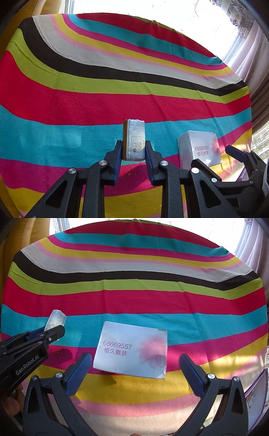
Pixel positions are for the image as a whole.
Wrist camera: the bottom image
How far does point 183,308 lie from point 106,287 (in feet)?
0.571

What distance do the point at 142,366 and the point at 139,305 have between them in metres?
0.123

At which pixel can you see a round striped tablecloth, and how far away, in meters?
(134, 298), 0.207 meters

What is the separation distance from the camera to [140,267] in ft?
0.895

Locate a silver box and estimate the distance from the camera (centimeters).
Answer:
(132, 351), 12.0 centimeters

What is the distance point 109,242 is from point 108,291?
0.892 ft

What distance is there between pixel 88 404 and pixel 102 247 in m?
0.464

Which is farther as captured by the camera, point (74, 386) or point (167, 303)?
point (167, 303)

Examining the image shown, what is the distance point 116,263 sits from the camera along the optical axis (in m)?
0.278

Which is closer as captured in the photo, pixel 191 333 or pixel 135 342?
pixel 135 342

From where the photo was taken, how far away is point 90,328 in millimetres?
170

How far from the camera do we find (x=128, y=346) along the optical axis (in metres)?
0.123

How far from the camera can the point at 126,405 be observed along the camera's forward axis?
0.380 ft

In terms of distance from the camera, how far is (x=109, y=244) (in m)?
0.308

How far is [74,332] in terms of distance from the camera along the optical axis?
165 millimetres

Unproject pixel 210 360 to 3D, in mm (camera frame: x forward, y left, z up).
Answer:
(148, -137, -64)

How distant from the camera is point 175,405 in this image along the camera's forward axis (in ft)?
0.377

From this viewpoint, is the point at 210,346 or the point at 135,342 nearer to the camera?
the point at 135,342

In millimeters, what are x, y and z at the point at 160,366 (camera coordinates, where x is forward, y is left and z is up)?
(114, -31, -47)
